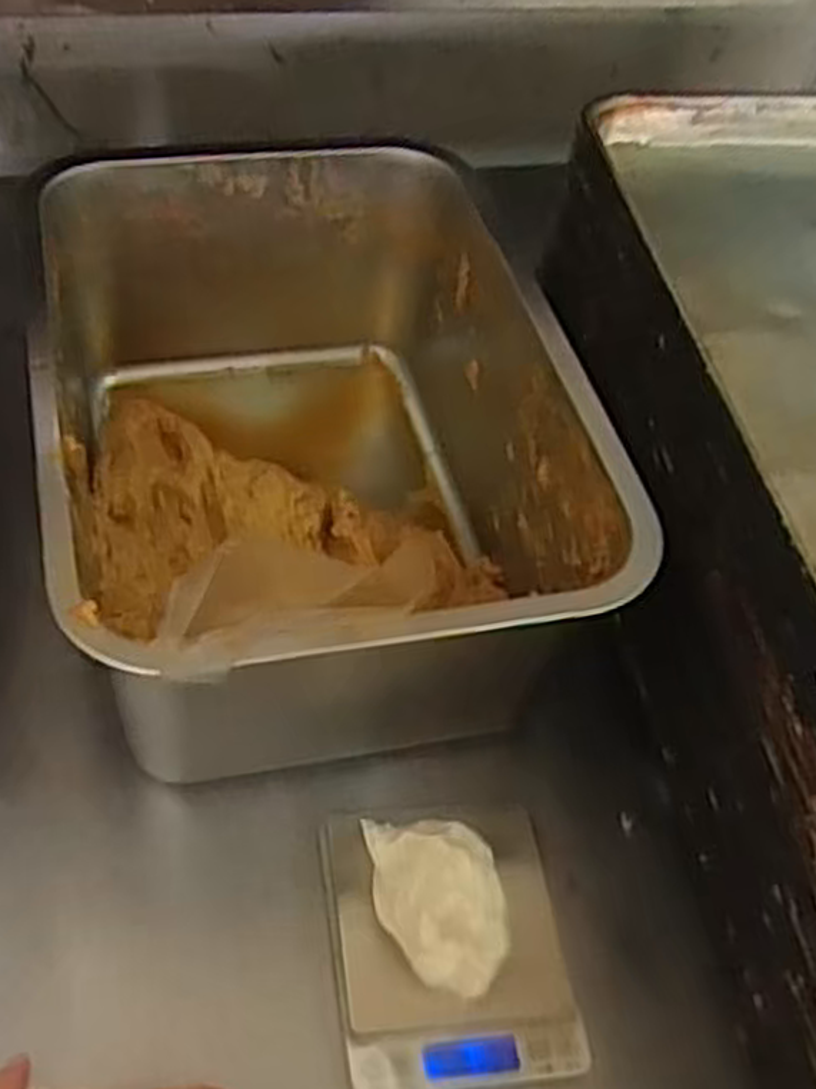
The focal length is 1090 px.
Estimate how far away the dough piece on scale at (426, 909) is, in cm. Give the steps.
Endpoints: (455, 820), (456, 997)
True span ~ 7.8 cm
Span in pixels = sqrt((456 - 455)**2 + (997 - 820)**2) = 177 px
Depth = focal length * true span / span in pixels = 1090 * 7.8 / 177 = 48.0 cm
